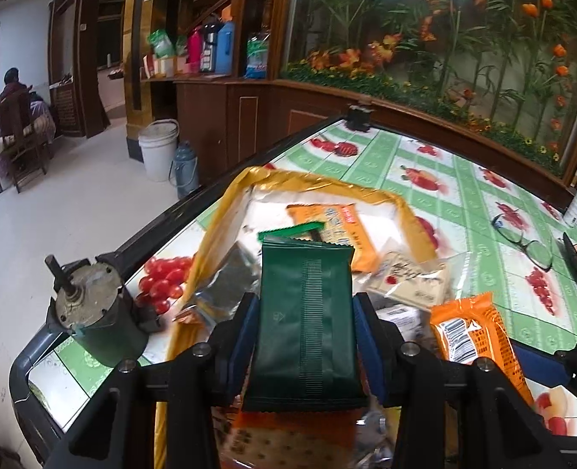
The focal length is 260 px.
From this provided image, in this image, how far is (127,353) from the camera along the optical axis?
5.65 inches

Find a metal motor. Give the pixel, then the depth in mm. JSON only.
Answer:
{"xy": [96, 306], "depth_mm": 123}

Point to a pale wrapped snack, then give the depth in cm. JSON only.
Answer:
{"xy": [410, 281], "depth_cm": 17.5}

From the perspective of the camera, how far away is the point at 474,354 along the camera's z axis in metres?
0.10

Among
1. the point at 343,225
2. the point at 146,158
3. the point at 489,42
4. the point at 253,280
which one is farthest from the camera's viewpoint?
the point at 146,158

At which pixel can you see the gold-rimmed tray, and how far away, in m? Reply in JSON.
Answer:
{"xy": [329, 183], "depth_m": 0.295}

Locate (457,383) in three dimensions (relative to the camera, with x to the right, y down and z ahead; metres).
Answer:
(0.052, 0.048, 0.059)

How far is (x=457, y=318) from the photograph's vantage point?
116 millimetres

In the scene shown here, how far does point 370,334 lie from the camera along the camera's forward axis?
88 millimetres

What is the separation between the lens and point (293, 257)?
13.8 centimetres

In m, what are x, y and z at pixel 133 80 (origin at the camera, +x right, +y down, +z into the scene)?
(-1.275, -1.222, 1.548)

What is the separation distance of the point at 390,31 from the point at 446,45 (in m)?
0.29

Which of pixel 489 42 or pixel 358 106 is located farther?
pixel 489 42

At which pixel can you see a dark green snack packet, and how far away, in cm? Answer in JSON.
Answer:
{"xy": [306, 319], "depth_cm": 11.3}

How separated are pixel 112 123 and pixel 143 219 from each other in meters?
2.66

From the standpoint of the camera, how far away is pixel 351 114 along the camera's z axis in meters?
0.58

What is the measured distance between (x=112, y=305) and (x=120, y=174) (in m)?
2.20

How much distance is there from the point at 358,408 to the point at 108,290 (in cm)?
15.5

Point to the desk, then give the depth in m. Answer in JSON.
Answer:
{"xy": [477, 183], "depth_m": 0.462}

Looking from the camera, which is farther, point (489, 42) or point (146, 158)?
point (146, 158)

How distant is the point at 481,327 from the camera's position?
0.11 m

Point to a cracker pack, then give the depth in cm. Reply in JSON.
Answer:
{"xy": [282, 442], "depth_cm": 8.8}

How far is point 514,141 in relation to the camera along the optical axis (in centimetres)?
93.0
